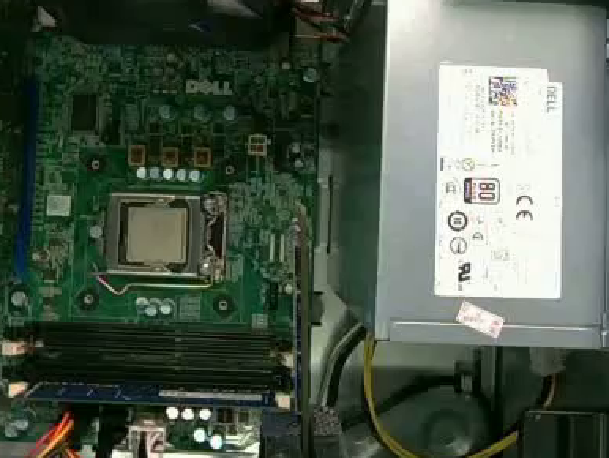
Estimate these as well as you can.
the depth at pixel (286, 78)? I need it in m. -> 0.349 m
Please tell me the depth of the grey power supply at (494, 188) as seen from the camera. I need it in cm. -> 21.5 cm
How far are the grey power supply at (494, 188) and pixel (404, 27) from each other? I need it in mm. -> 62 mm
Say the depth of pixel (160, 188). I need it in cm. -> 34.3 cm
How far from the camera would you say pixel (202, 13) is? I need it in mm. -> 253 mm
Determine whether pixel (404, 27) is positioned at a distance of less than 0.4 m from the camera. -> Yes
